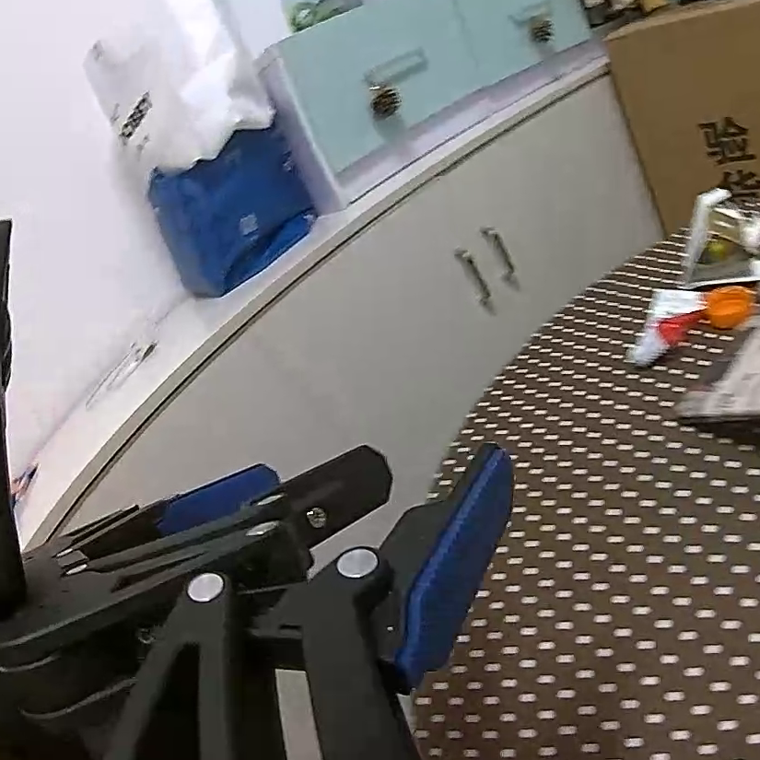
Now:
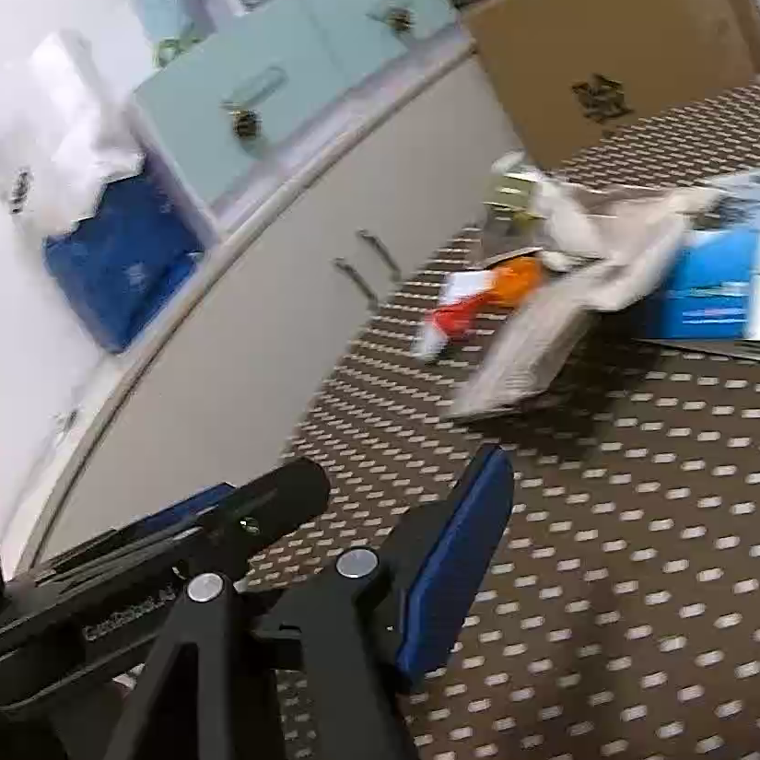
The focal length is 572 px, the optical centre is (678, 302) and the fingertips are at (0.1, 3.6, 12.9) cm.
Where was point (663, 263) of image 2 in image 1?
out of view
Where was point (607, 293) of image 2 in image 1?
out of view
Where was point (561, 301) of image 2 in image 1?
out of view
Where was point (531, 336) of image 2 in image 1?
out of view
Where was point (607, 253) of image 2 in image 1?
out of view
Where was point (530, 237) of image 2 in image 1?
[736, 268]
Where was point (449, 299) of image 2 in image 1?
[658, 312]
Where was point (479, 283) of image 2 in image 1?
[689, 302]
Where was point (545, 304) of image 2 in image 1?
out of view
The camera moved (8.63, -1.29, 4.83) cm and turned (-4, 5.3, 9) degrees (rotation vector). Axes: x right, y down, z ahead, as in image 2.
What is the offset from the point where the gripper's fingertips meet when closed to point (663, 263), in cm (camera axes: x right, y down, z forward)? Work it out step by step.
Match in image 1: out of view, so can't triangulate
Depth ≈ 21.8 cm
Right of the camera = (x − centre x) × depth ÷ focal length = (663 − 678) × 21.8 ÷ 572 = -0.6 cm
Down from the camera = (y − centre y) × depth ÷ focal length = (263 − 302) × 21.8 ÷ 572 = -1.5 cm
From the fingertips = (right, down, depth) − fingertips = (-0.6, -1.5, 21.8) − (0.1, 3.6, 12.9) = (-0.7, -5.1, 8.9) cm
Between the fingers? no
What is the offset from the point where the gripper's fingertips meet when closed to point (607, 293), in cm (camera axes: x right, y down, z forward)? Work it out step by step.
Match in image 1: out of view, so can't triangulate
Depth ≈ 19.7 cm
Right of the camera = (x − centre x) × depth ÷ focal length = (607 − 678) × 19.7 ÷ 572 = -2.4 cm
Down from the camera = (y − centre y) × depth ÷ focal length = (293 − 302) × 19.7 ÷ 572 = -0.3 cm
From the fingertips = (right, down, depth) − fingertips = (-2.4, -0.3, 19.7) − (0.1, 3.6, 12.9) = (-2.5, -3.9, 6.8) cm
Between the fingers? no
